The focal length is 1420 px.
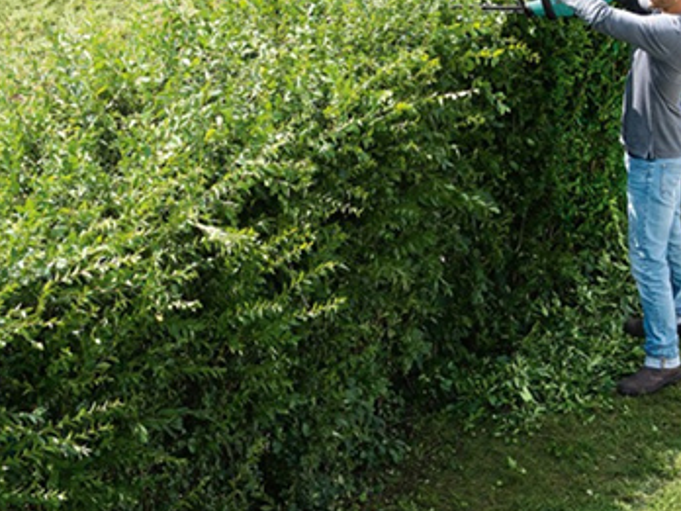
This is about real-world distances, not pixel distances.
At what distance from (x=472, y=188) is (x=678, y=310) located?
1440mm

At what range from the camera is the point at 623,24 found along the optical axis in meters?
6.21

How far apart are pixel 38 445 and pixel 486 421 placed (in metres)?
2.80

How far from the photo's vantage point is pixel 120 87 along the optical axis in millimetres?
5965

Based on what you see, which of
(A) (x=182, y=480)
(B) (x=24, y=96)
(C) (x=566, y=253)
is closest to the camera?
(A) (x=182, y=480)

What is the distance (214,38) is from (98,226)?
161 cm

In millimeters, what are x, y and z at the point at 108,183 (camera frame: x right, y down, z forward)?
(-843, -264, 5183)

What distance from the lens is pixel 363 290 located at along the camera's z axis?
580 centimetres

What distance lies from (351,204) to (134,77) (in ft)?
3.54

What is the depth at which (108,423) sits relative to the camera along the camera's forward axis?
468 centimetres

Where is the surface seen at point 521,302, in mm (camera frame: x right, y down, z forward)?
(912, 236, 7151)

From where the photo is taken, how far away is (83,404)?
15.1 ft

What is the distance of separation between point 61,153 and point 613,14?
2494 mm

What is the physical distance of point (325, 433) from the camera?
18.8 ft

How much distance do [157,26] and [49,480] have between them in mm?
2963

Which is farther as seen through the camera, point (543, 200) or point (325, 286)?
point (543, 200)

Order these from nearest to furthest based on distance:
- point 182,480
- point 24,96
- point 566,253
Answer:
point 182,480
point 24,96
point 566,253

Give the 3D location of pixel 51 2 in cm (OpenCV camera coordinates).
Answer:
(-230, -201, 1133)

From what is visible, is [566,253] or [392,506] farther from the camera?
[566,253]

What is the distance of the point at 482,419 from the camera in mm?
6691

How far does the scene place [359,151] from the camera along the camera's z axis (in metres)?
5.52

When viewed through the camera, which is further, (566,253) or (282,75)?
(566,253)

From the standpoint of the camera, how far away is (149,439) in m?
5.00
